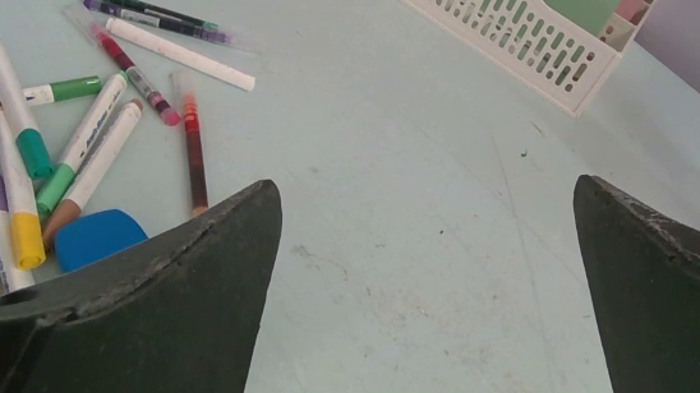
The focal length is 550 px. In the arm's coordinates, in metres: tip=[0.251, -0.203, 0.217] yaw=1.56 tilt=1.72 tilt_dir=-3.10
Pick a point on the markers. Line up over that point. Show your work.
Markers: at (79, 147)
Going straight down, the gripper lands: below the picture
Error right in the picture ≈ -0.163 m
Error up in the picture ≈ 0.148 m
Picture right, in the arm's axes = (cos(yaw), sin(yaw)) = (cos(1.56), sin(1.56)) = (0.011, 1.000)
Picture up, in the arm's axes = (-sin(yaw), cos(yaw)) = (-1.000, 0.011)
Move = error right × picture right + error up × picture up = -0.163 × (0.011, 1.000) + 0.148 × (-1.000, 0.011) = (-0.150, -0.161) m
Target = tip + move = (0.251, -0.203) + (-0.150, -0.161) = (0.101, -0.364) m
Length of the move = √((-0.150)² + (-0.161)²) = 0.220 m
Lined up before the move (within 0.02 m)? 0.220 ≥ 0.02, so no
